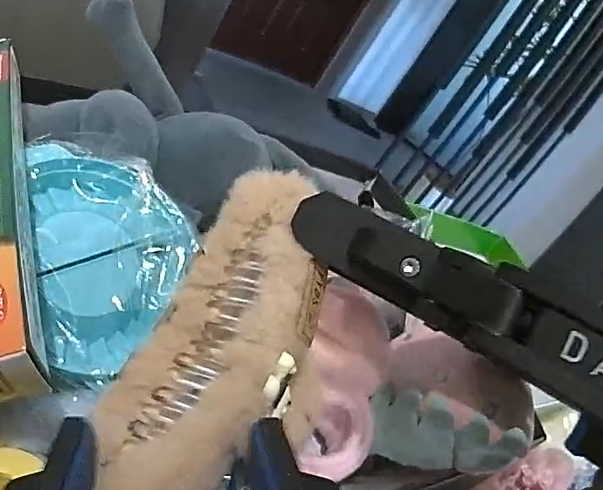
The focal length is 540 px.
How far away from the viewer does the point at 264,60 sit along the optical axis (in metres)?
3.161

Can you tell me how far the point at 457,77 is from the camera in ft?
7.578

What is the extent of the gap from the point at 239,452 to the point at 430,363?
82 millimetres

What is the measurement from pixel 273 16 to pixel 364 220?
3132 mm

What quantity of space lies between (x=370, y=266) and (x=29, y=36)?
1013mm

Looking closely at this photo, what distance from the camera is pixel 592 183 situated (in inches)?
93.45

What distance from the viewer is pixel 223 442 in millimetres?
121

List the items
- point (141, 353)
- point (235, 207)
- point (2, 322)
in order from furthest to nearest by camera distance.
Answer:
point (235, 207), point (141, 353), point (2, 322)

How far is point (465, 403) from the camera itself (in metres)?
0.172

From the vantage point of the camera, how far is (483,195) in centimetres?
269.6

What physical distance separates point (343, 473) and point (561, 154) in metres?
2.778

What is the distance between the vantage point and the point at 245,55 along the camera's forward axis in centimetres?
309.1

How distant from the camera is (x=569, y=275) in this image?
7.874 feet

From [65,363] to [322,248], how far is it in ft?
0.251

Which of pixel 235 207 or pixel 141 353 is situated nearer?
pixel 141 353

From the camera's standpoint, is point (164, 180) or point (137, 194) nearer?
point (137, 194)

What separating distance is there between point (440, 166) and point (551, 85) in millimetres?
710

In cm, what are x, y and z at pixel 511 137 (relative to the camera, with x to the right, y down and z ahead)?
(103.9, -52.3, 246.1)

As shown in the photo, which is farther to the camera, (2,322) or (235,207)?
(235,207)

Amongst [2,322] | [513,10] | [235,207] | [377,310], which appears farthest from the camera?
[513,10]

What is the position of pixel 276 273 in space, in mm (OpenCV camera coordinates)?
(-7, 8, 146)

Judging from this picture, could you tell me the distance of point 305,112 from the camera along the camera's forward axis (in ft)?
9.842

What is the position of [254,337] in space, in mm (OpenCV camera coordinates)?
(-12, 23, 136)
